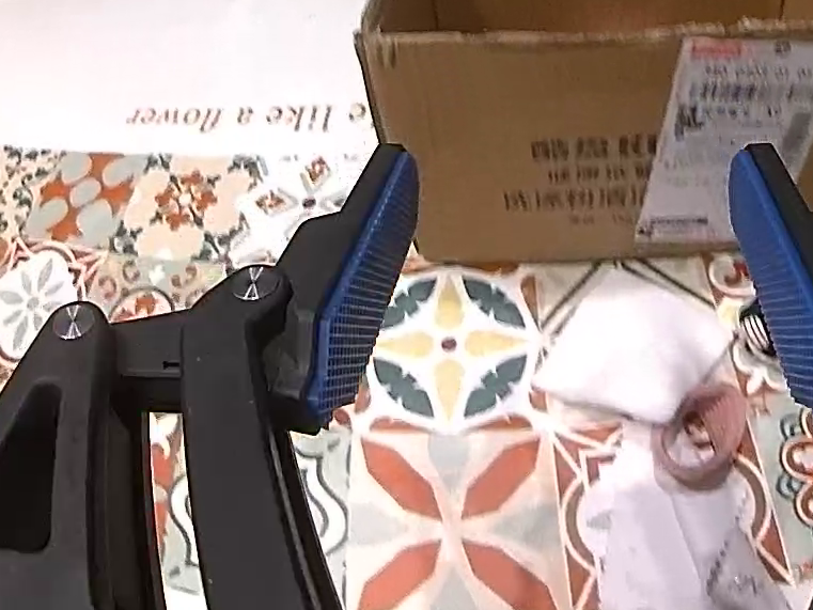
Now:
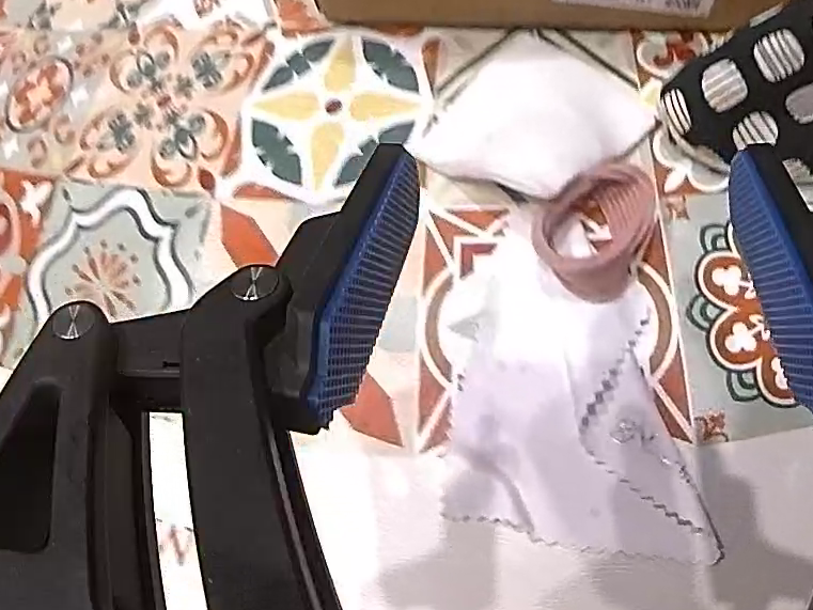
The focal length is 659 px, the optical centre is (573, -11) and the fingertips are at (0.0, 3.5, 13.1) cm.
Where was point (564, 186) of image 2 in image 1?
[676, 411]
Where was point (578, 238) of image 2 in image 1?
[683, 442]
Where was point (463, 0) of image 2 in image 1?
[557, 245]
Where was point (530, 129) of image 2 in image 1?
[639, 364]
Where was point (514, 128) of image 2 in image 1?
[624, 364]
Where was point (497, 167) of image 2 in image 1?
[616, 398]
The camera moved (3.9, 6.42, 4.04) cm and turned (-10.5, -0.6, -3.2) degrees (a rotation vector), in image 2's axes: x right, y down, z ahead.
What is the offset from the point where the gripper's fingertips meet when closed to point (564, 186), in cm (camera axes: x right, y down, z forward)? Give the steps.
Same point in image 1: (676, 411)
Lens distortion: too large to triangulate
Estimated depth: about 21.5 cm
Right of the camera: about -0.3 cm
Down from the camera: about 6.6 cm
Offset = (right, down, depth) - fingertips = (-0.3, 6.6, 21.5) - (0.0, 3.5, 13.1) = (-0.3, 3.1, 8.4) cm
Would closing now pinch that exact spot? no
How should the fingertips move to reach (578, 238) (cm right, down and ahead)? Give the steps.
Same point in image 1: (683, 442)
Lens distortion: too large to triangulate
Estimated depth: about 22.6 cm
Right of the camera: about 0.2 cm
Down from the camera: about 9.0 cm
Offset = (right, down, depth) - fingertips = (0.2, 9.0, 22.6) - (0.0, 3.5, 13.1) = (0.2, 5.5, 9.5) cm
Would closing now pinch that exact spot? no
